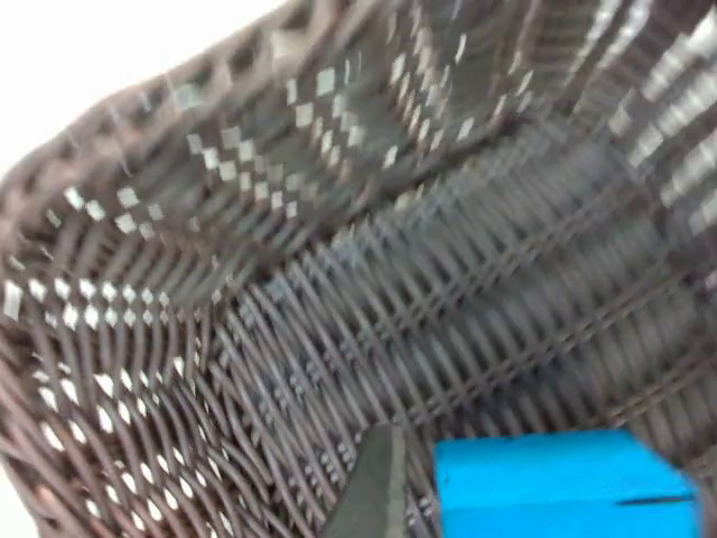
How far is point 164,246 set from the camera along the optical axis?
167 mm

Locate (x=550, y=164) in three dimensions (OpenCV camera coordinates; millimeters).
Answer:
(51, -33, 180)

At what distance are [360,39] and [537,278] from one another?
0.080m

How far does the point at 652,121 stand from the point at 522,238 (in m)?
0.041

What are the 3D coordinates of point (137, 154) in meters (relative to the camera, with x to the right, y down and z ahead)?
(-0.045, -0.027, 0.140)

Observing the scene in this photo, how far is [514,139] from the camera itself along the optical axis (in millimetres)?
181

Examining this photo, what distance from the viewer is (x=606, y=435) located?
16.9 cm

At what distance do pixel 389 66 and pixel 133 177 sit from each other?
59mm

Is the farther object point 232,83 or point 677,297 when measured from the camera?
point 677,297

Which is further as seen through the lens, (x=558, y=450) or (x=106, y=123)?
(x=558, y=450)

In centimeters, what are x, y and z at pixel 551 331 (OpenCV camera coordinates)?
(5.1, 1.1, 18.0)

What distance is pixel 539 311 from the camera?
7.11 inches

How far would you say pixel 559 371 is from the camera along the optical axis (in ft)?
0.592

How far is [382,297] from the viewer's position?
185 mm

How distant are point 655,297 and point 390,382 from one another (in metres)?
0.072

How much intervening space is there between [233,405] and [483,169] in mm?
93

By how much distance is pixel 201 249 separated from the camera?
174 mm

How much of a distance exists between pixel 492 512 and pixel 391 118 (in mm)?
90

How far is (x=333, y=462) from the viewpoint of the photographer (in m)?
0.186

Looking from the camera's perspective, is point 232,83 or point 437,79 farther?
point 437,79

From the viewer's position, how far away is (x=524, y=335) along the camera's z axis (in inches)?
7.13
